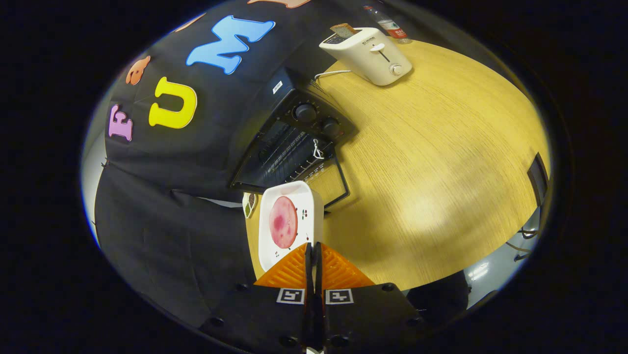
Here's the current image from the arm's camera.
[INFO] Euclidean the table at x=431, y=162–pixel x=282, y=115: 27.3 centimetres
[INFO] larger camera distance the table at x=431, y=162 or pixel x=336, y=141: Pixel x=336, y=141
[INFO] pixel x=253, y=205 vs pixel x=358, y=281 farther: Pixel x=253, y=205
[INFO] larger camera distance pixel x=333, y=128 or pixel x=247, y=270: Pixel x=247, y=270
[INFO] measured depth of pixel x=439, y=253: 15.8 centimetres
